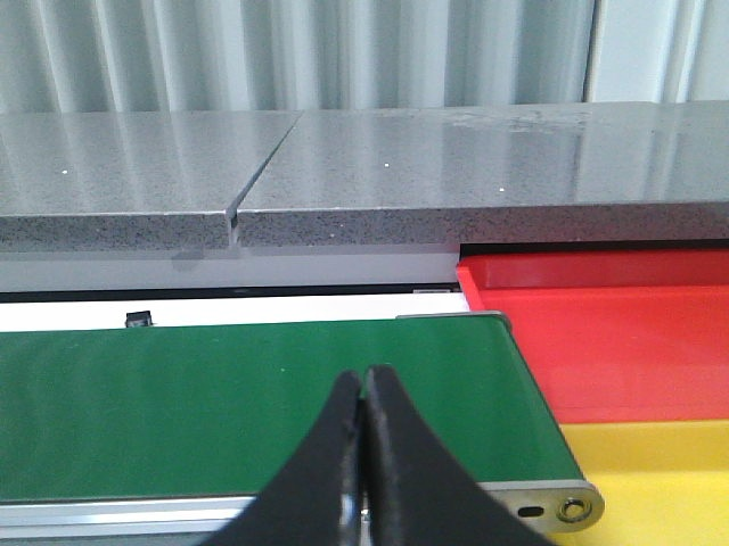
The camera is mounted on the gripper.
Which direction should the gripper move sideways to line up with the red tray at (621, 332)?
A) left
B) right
B)
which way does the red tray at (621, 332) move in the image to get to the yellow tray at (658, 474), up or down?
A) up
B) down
B)
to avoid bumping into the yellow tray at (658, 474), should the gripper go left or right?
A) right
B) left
B)
